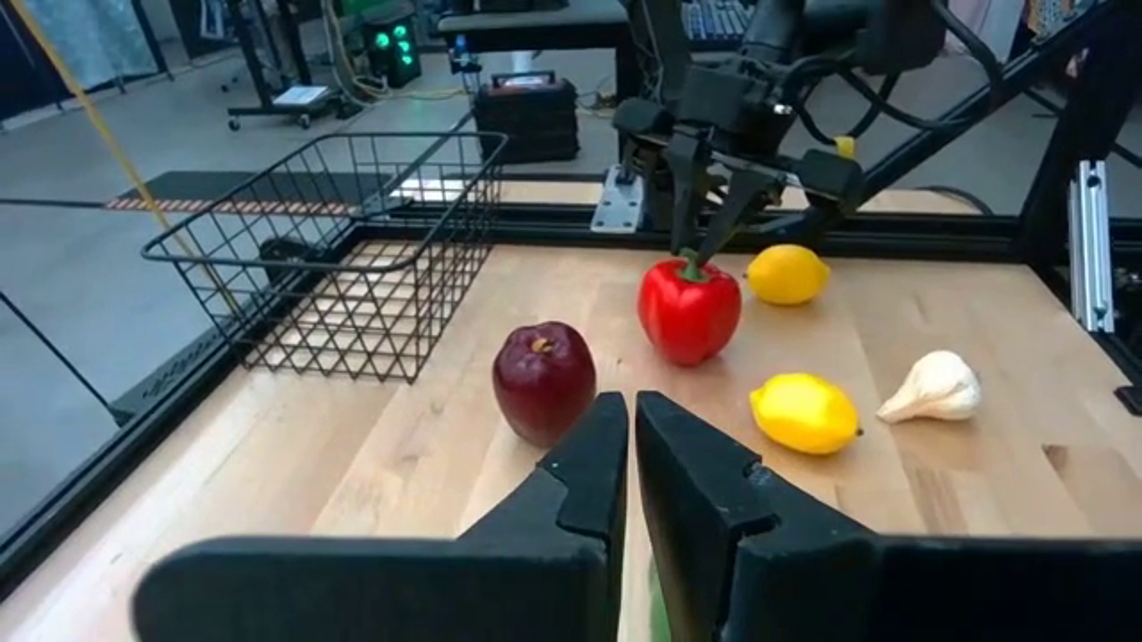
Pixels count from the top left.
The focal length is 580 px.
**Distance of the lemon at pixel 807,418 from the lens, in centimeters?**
37.2 cm.

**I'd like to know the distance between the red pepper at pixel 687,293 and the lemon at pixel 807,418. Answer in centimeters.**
12.3 cm.

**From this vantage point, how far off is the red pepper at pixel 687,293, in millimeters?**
433 mm.

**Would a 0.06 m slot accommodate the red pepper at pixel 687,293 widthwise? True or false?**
False.

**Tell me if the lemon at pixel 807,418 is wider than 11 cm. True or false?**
False.

